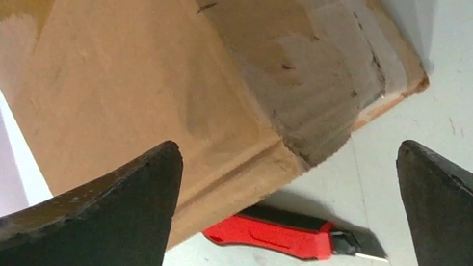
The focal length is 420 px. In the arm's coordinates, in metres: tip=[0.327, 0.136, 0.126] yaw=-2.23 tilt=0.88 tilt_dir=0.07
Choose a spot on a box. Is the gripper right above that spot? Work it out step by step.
Box: pixel (179, 19)
Going straight down, the gripper lands at: (287, 149)
Error right in the image ≈ -0.033 m
Error up in the image ≈ 0.046 m
Image right, in the arm's axes = (cos(yaw), sin(yaw)) = (cos(-2.23), sin(-2.23)) = (-0.612, -0.790)
Image up, in the arm's axes = (-sin(yaw), cos(yaw)) = (0.790, -0.612)
Move = error right × image right + error up × image up = -0.033 × (-0.612, -0.790) + 0.046 × (0.790, -0.612) = (0.057, -0.002) m
Goal = tip + move = (0.327, 0.136) + (0.057, -0.002) = (0.384, 0.134) m
Length of the move = √(0.057² + (-0.002)²) = 0.057 m
Lined up (within 0.02 m)? 0.057 ≥ 0.02, so no
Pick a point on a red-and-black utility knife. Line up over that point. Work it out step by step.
Red-and-black utility knife: pixel (296, 234)
Going straight down, the gripper lands at: (287, 149)
Error right in the image ≈ -0.078 m (measured in the arm's xy plane; from this camera angle, the point appears right of the landing spot)
Error up in the image ≈ -0.120 m
Image right, in the arm's axes = (cos(yaw), sin(yaw)) = (cos(-2.23), sin(-2.23)) = (-0.612, -0.790)
Image up, in the arm's axes = (-sin(yaw), cos(yaw)) = (0.790, -0.612)
Move = error right × image right + error up × image up = -0.078 × (-0.612, -0.790) + (-0.120) × (0.790, -0.612) = (-0.047, 0.135) m
Goal = tip + move = (0.327, 0.136) + (-0.047, 0.135) = (0.280, 0.271) m
Length of the move = √((-0.047)² + 0.135²) = 0.143 m
Lined up before moving (within 0.02 m)? 0.143 ≥ 0.02, so no
